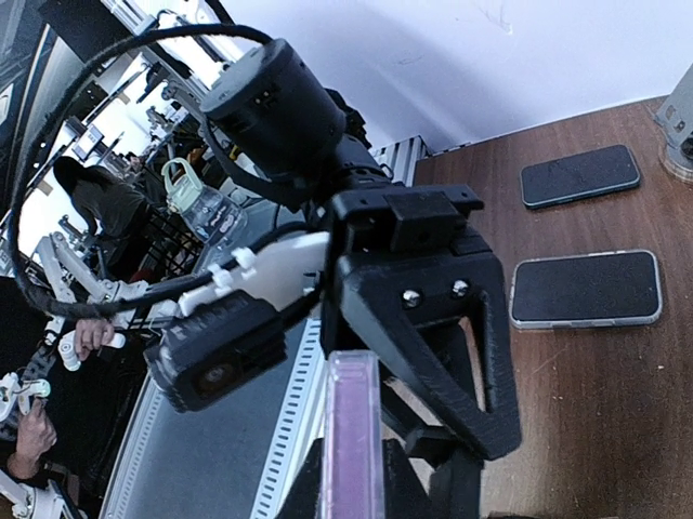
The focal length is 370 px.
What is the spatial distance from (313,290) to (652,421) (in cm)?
28.4

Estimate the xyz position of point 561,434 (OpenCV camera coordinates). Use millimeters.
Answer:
(174, 147, 246)

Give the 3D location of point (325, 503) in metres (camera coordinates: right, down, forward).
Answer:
(-0.005, 0.050, 0.063)

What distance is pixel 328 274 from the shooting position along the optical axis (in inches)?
6.19

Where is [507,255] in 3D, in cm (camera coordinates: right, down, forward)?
(17.2, -0.2, 38.3)

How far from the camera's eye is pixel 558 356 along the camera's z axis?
0.288m

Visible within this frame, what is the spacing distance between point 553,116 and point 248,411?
0.641 m

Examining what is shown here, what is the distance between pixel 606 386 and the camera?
0.800ft

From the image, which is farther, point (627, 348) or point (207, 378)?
point (627, 348)

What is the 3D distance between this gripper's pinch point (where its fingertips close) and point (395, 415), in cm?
4.7

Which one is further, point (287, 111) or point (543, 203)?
point (543, 203)

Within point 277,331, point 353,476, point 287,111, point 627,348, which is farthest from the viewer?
point 627,348

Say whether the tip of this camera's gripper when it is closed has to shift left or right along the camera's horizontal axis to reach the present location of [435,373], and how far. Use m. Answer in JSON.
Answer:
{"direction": "right", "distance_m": 0.026}

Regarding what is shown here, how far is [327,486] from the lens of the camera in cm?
6.6

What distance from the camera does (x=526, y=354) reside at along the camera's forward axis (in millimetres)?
307

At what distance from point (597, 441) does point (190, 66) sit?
18.92 inches

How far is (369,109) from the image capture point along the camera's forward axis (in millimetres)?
600

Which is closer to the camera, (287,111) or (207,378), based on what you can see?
(207,378)

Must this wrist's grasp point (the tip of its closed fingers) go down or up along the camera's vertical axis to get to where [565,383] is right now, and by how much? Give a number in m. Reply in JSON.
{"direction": "down", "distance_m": 0.055}

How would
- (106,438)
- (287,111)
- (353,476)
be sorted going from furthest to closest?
(106,438)
(287,111)
(353,476)

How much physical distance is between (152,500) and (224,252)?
0.531 meters

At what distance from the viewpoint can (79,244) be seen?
230.7cm

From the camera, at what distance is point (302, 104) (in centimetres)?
16.5

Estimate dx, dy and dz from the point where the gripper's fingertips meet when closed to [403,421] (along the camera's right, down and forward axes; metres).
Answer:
(0.019, 0.010, 0.041)

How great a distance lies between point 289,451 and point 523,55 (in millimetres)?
616

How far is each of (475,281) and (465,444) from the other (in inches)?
2.39

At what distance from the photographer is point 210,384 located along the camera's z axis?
0.417 feet
